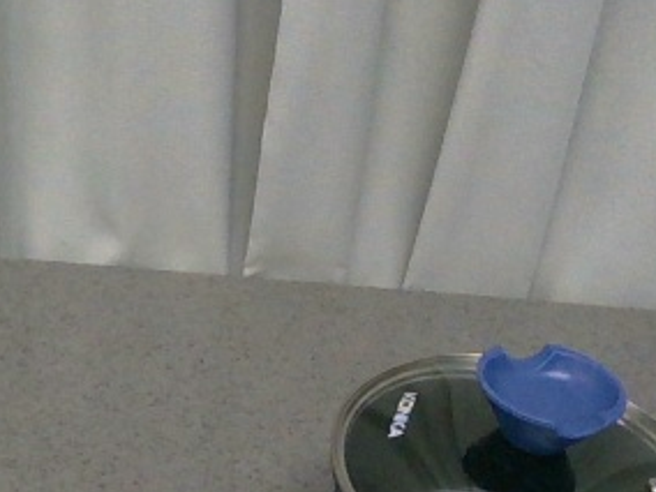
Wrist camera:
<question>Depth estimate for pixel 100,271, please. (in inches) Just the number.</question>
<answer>27</answer>
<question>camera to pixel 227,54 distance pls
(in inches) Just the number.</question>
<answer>25</answer>
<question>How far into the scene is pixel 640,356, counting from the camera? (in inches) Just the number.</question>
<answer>27</answer>
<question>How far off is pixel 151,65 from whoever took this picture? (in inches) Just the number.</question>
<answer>25</answer>
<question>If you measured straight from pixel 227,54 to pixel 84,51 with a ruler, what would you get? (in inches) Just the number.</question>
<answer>4</answer>
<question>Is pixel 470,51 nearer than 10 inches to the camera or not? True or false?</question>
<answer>False</answer>
